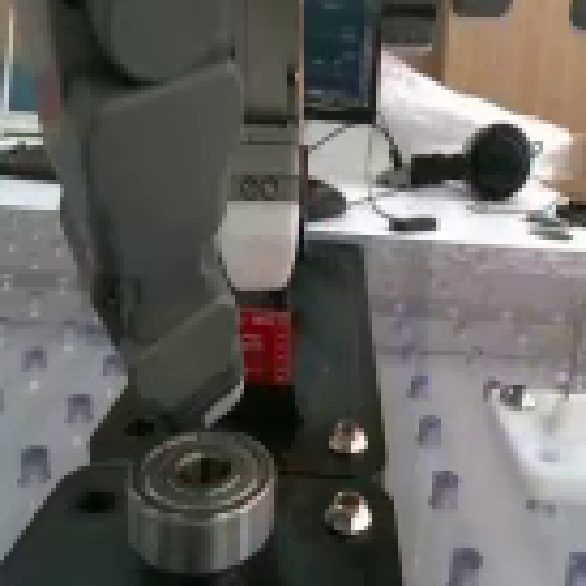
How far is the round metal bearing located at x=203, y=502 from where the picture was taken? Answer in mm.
95mm
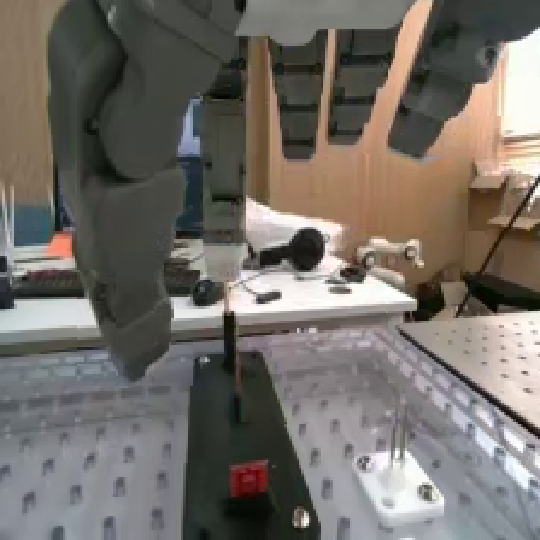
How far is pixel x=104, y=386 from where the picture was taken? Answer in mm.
298mm
